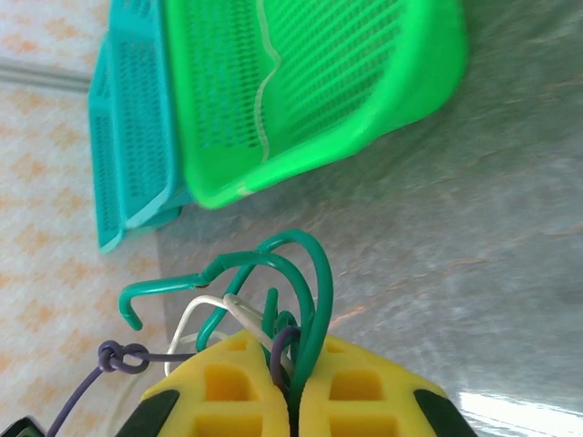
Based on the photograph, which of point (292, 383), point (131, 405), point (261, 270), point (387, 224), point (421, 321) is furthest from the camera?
point (131, 405)

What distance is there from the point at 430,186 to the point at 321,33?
0.549ft

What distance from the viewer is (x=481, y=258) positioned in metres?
0.21

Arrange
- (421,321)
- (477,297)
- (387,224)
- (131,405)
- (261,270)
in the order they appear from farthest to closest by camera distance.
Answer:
(131,405) > (261,270) > (387,224) > (421,321) > (477,297)

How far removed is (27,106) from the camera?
2.332ft

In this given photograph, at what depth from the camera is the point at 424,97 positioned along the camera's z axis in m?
0.20

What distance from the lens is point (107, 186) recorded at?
750 mm

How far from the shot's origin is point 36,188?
2.274 feet

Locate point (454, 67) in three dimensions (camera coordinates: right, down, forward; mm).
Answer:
(90, -84, 201)

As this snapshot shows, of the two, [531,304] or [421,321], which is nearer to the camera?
[531,304]

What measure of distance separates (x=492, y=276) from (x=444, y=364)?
0.232 feet

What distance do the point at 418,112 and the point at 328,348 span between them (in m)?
0.17

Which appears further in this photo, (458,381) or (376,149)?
(376,149)

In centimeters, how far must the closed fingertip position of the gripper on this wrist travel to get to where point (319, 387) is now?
2.9

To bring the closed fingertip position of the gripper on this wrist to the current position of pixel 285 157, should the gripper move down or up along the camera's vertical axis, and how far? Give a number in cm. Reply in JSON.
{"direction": "up", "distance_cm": 6.9}

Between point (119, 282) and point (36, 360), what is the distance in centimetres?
19.0

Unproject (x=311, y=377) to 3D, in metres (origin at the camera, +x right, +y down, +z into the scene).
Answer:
(0.003, 0.031, 0.068)

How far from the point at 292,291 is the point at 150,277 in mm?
525

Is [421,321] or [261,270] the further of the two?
[261,270]

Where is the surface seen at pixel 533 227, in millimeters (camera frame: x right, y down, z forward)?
(128, 6, 190)

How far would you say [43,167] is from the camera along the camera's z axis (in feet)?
2.32

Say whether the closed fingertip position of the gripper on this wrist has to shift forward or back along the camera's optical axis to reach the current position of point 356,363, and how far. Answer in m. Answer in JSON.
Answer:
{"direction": "back", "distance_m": 0.021}

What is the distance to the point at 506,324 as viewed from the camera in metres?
0.20

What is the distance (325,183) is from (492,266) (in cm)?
15.5

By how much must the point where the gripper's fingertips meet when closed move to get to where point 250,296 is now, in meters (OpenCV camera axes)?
(-0.056, 0.065, 0.348)

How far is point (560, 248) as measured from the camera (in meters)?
0.18

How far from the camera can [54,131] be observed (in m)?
0.73
